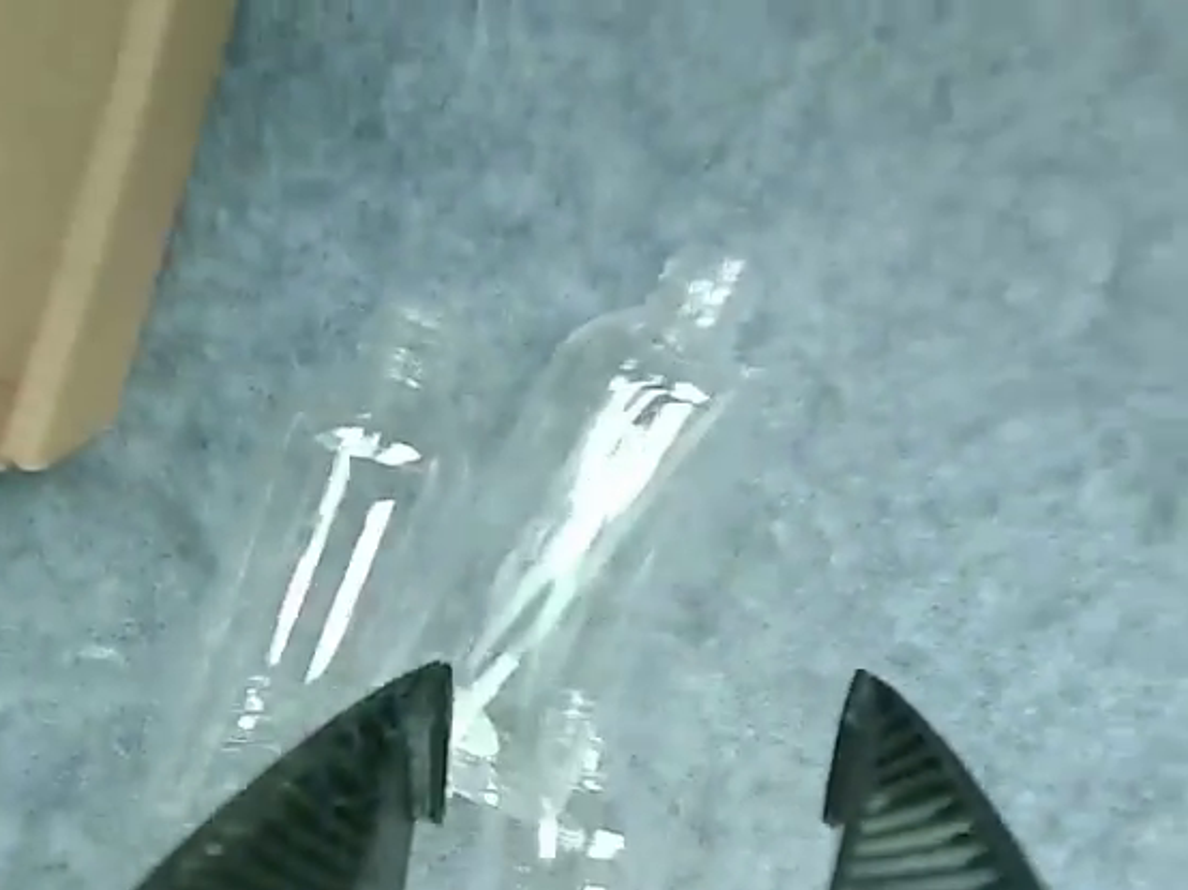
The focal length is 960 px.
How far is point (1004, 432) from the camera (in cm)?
21.4
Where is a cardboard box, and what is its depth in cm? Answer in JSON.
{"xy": [18, 134], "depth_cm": 19.0}
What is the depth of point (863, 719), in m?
0.110
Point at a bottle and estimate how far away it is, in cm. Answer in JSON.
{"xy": [322, 580], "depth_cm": 21.3}
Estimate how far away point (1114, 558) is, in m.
0.222
